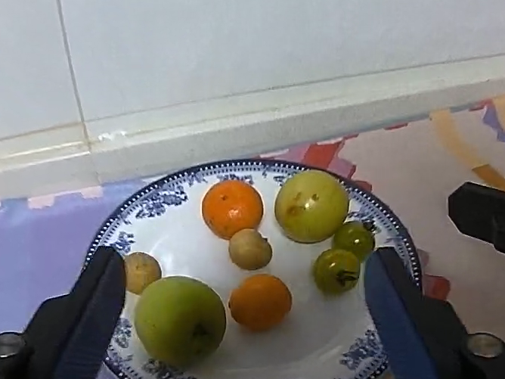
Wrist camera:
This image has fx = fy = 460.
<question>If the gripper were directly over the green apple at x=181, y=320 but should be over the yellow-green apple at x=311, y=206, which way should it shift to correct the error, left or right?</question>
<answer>right</answer>
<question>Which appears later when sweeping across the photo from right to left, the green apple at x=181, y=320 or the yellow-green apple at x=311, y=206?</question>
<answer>the green apple</answer>
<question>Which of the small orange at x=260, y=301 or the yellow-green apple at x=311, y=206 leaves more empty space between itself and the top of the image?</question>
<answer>the small orange</answer>
